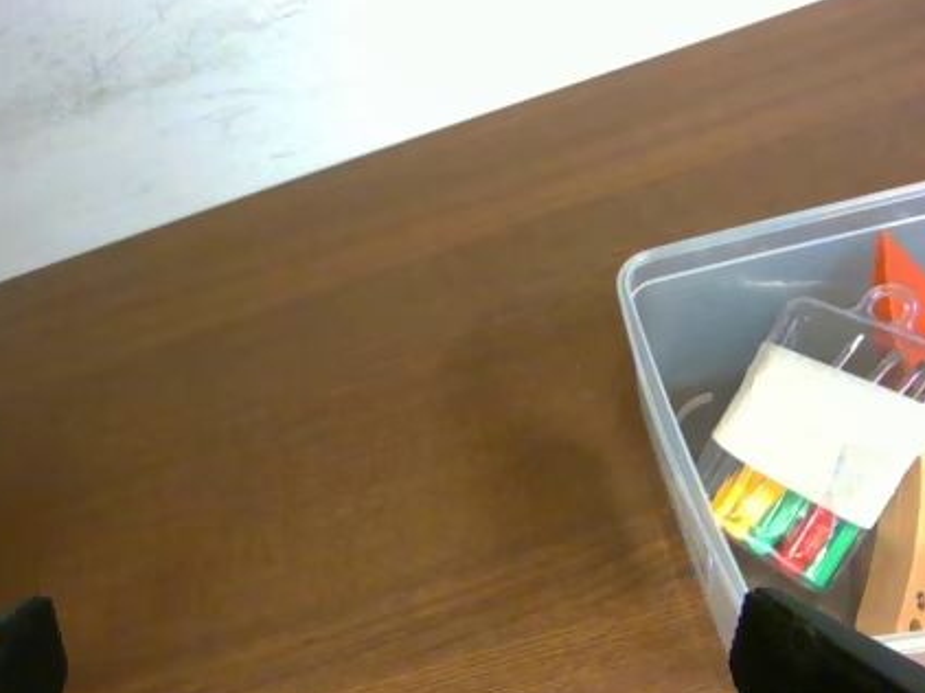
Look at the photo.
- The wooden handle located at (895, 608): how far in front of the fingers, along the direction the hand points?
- Roughly 0.137 m
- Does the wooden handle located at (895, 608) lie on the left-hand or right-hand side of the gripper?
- Right
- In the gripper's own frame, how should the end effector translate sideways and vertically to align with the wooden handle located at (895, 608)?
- 0.193 m right and 0.129 m down
